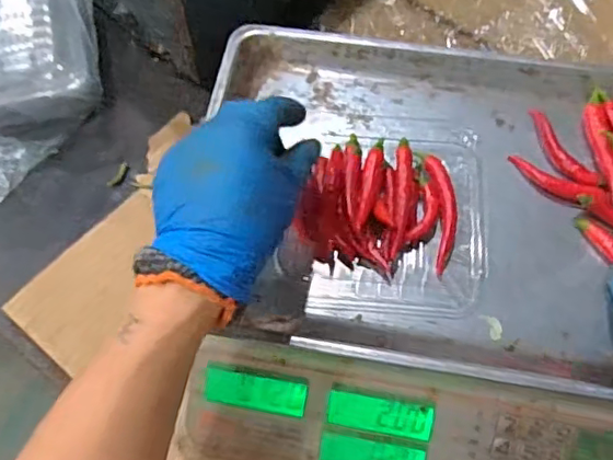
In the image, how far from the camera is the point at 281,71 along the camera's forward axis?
48.0cm

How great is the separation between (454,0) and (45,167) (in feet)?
1.36

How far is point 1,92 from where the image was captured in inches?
21.65

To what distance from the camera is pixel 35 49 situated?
56.9cm

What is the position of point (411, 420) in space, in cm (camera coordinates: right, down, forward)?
(6.8, 12.4, 41.0)

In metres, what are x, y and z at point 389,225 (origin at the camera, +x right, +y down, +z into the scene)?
(0.053, -0.003, 0.404)

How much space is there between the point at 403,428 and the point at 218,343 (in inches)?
5.29

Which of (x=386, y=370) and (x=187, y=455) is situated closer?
(x=386, y=370)

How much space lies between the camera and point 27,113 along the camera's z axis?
1.836 ft

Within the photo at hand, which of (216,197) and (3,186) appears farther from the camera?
(3,186)

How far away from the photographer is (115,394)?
0.30 metres

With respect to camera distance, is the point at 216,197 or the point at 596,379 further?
the point at 596,379

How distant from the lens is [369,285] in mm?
407

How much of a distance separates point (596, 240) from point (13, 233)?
0.46 metres

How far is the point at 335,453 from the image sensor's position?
42.2 centimetres

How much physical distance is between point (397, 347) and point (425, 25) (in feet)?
1.12

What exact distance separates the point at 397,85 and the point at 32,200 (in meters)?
0.33

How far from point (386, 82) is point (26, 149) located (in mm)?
327

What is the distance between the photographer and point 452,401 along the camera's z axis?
0.40 meters

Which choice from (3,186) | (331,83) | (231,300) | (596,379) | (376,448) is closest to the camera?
(231,300)

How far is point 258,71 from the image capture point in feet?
1.57

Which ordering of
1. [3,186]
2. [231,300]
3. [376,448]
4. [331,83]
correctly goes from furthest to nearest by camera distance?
[3,186] > [331,83] > [376,448] > [231,300]

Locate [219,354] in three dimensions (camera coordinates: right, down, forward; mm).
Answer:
(-58, 82, 416)
